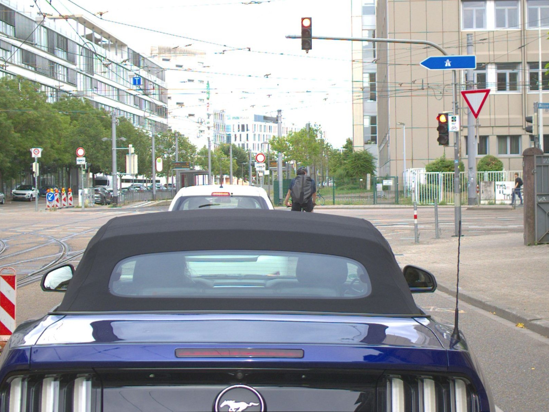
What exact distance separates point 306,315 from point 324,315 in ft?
0.21

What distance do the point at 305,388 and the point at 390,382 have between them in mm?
268

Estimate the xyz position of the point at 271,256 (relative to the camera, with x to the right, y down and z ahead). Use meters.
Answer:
(-0.01, 0.19, 4.49)

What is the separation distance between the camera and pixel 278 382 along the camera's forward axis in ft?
11.8

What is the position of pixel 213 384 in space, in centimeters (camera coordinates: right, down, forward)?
(-19, 54, 357)

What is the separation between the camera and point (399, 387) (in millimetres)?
3654

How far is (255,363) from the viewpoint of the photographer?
3.71m

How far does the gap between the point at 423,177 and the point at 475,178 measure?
502cm

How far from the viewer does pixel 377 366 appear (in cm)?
368

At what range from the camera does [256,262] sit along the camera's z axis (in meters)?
4.50

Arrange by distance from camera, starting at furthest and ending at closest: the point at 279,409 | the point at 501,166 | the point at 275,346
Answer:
1. the point at 501,166
2. the point at 275,346
3. the point at 279,409

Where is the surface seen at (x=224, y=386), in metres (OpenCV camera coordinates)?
(-0.15, 0.55, 3.64)

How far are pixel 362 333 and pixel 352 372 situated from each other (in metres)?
0.49

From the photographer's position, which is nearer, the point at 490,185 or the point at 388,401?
the point at 388,401

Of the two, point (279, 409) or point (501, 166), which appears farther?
point (501, 166)

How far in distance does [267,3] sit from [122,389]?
24.4 meters

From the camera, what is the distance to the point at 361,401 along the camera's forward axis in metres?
3.67

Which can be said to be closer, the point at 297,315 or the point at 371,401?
the point at 371,401

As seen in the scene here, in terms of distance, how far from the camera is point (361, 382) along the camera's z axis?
362 cm

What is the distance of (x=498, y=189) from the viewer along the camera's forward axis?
2712 inches

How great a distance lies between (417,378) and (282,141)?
244ft

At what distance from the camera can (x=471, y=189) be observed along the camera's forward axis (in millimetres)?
73718

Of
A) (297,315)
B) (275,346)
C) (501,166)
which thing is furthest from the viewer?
(501,166)
